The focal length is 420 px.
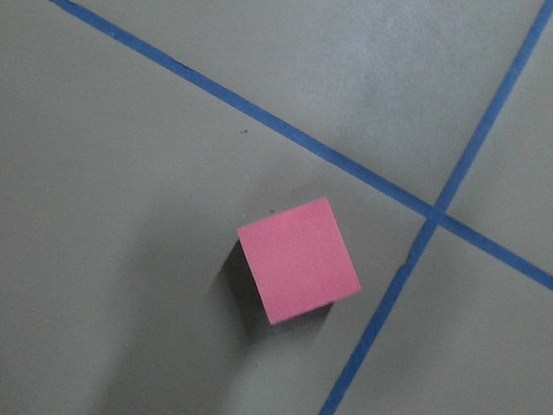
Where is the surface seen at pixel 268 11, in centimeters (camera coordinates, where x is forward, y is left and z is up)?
(33.3, 0.6, 15.3)

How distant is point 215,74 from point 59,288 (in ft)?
0.657

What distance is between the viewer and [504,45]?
0.330 m

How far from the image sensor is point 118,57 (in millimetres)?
331

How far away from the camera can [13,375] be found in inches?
12.25

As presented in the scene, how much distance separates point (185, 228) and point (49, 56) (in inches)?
6.78

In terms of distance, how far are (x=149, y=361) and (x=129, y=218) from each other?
0.349 ft

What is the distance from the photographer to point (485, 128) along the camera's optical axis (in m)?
0.325

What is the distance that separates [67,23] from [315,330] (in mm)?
305

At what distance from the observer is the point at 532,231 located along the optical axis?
31.9 centimetres

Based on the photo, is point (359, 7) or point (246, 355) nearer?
point (246, 355)

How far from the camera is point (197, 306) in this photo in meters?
0.315

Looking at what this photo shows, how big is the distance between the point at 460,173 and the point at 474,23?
119mm

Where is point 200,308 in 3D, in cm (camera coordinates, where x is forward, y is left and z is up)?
(31.5, 5.6, -7.5)

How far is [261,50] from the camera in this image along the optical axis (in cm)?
33.1

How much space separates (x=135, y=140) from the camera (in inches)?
12.81

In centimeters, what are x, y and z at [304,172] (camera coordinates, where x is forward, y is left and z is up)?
(32.3, -2.1, 2.7)

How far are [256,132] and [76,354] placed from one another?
0.699ft

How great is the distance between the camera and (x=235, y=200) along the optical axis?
32.1cm
